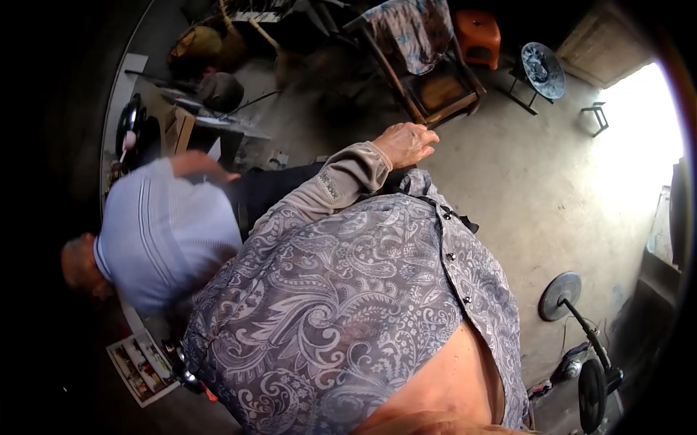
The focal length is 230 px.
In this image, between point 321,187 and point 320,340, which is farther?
point 321,187

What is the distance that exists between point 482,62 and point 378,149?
49.02 inches

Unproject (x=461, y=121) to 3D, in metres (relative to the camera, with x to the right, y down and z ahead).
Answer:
(0.662, -0.528, 1.076)

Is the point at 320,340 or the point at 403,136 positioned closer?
the point at 320,340

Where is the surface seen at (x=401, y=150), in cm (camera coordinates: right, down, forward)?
(8.8, -9.9, 33.3)

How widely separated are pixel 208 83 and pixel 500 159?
2.088 metres

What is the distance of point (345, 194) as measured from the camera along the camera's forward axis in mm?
347

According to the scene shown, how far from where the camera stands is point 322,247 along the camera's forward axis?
0.176 meters

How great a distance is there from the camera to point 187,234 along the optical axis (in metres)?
0.450

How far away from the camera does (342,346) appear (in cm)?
13.0

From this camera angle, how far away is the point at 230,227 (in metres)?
0.567

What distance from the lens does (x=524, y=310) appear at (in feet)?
3.314

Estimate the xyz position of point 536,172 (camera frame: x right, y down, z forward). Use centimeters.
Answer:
(109.4, -23.3, 91.6)

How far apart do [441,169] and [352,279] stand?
119.1 centimetres

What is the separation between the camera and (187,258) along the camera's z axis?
43.1 centimetres

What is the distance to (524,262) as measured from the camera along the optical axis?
1.012m

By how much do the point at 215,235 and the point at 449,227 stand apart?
53.7 centimetres

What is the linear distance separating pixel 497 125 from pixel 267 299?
138.2 cm

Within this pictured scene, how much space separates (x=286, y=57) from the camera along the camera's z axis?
118.4 centimetres

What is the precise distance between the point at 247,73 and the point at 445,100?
1770mm
